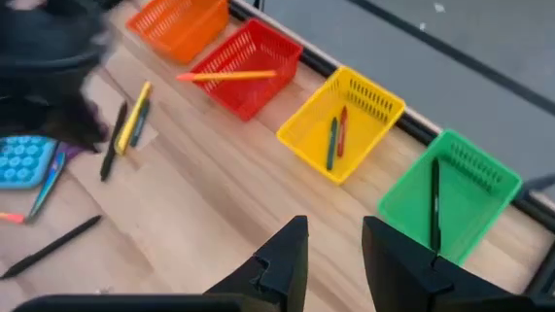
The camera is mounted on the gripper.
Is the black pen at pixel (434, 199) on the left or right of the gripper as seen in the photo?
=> right
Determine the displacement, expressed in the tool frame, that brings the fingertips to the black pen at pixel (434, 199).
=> 6.4 inches to the right, then 5.1 inches down, then 11.6 inches forward
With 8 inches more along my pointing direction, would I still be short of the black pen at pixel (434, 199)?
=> yes
